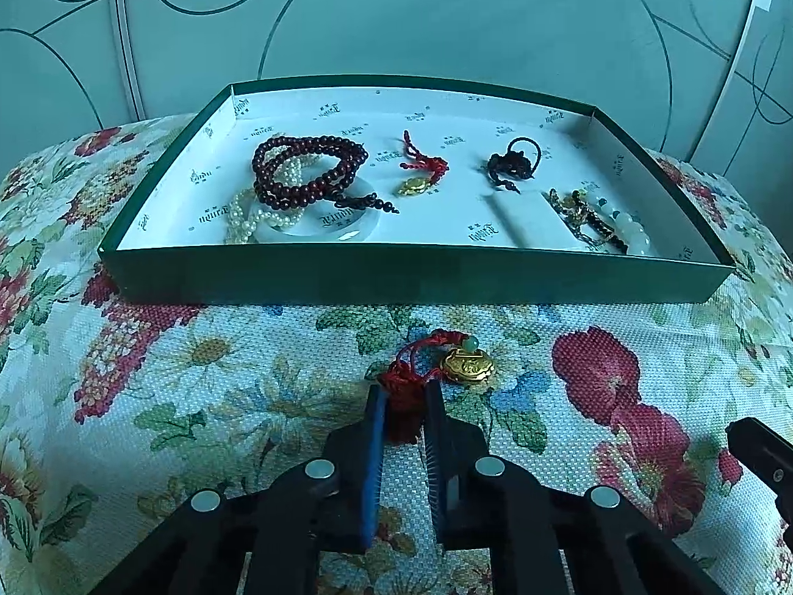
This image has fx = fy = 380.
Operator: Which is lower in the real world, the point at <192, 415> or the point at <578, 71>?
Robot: The point at <192, 415>.
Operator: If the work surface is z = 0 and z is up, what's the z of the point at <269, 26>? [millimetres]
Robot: 73 mm.
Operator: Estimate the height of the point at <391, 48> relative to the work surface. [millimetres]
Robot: 46 mm.
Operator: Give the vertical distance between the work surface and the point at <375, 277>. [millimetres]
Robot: 19 mm.
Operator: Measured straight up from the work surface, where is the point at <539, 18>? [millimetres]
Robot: 104 mm.
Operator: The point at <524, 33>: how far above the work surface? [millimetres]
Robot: 82 mm.
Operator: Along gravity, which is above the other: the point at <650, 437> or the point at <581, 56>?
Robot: The point at <581, 56>.
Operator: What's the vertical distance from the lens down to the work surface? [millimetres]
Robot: 125 mm.
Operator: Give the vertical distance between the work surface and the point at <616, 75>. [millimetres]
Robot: 65 mm.
